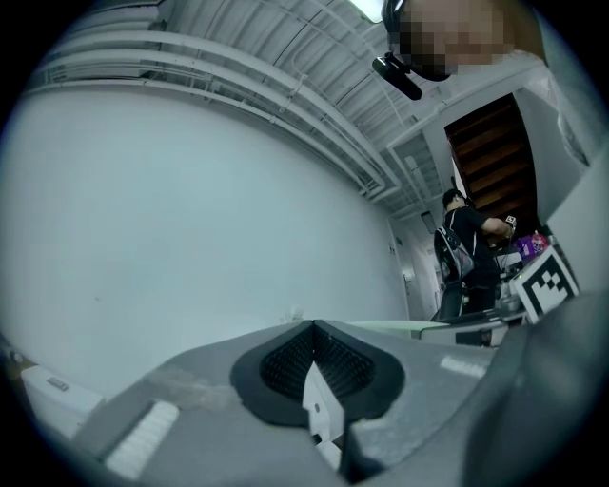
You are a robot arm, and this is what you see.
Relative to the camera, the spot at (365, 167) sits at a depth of 5.0 feet.
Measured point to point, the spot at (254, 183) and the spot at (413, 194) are 8.4 feet apart.
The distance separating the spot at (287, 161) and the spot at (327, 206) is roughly 1.8 feet.
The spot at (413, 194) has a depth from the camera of 6.8 feet.
